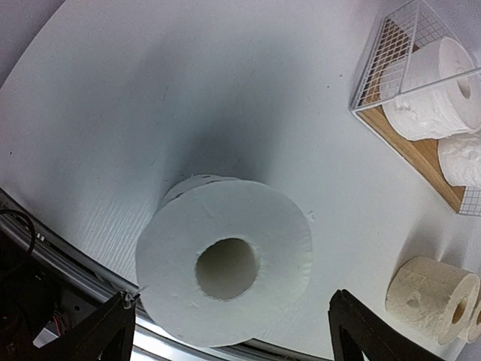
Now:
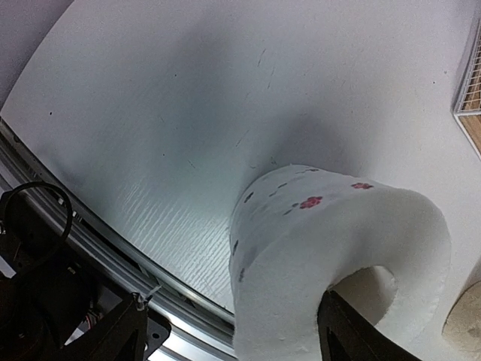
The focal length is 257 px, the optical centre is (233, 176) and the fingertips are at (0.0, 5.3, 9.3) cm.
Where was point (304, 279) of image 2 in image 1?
[177, 248]
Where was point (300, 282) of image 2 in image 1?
[175, 250]
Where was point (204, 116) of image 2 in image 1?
[125, 143]
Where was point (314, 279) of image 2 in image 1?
[185, 248]
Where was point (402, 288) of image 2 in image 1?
[264, 255]
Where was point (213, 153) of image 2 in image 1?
[134, 172]
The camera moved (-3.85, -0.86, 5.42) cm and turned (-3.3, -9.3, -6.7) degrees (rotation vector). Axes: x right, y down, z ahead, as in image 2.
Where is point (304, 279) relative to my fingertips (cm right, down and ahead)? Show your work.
Same point in image 1: (177, 248)
Lens distortion: too large to triangulate
Depth by eye ~ 8.7 cm
Right of the camera ~ 2.6 cm
Down from the camera ~ 3.8 cm
From the fingertips = (right, down, depth) - fingertips = (2.6, 3.8, 8.7) - (0.0, 5.3, 9.3) = (2.6, -1.5, -0.6) cm
Between the fingers? maybe
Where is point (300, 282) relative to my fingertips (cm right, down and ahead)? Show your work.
Same point in image 1: (175, 250)
Lens distortion: too large to triangulate
Depth by eye ~ 8.7 cm
Right of the camera ~ 2.5 cm
Down from the camera ~ 3.9 cm
From the fingertips = (right, down, depth) - fingertips = (2.5, 3.9, 8.7) - (0.0, 5.3, 9.3) = (2.5, -1.4, -0.6) cm
Between the fingers? maybe
